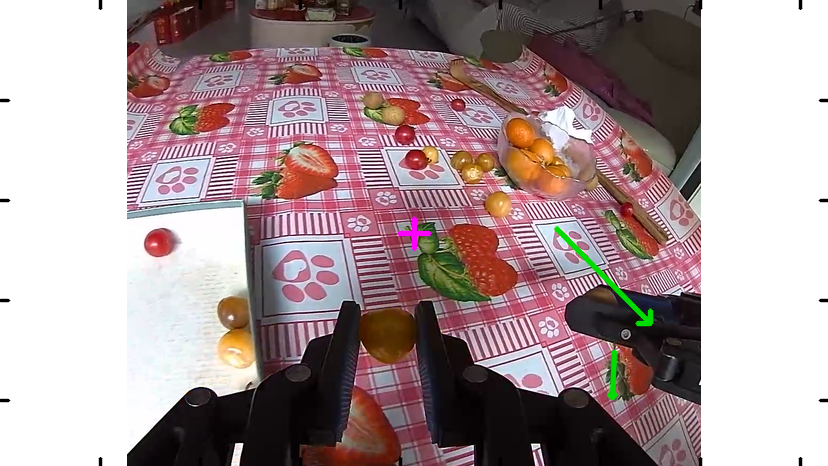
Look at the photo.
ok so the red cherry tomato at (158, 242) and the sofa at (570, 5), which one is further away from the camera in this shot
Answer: sofa
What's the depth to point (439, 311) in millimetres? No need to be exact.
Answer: 232
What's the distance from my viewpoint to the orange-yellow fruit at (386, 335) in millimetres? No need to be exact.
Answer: 118
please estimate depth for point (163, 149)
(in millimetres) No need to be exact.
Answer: 282
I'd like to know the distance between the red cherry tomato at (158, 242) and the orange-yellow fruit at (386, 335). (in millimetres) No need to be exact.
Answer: 195
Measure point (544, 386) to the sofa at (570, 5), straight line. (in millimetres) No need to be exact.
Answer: 2251
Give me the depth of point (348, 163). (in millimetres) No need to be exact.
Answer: 321
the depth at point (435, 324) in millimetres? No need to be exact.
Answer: 106
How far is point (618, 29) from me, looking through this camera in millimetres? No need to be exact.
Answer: 1298
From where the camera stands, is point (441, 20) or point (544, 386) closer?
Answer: point (544, 386)
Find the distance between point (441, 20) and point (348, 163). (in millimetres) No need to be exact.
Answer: 2262
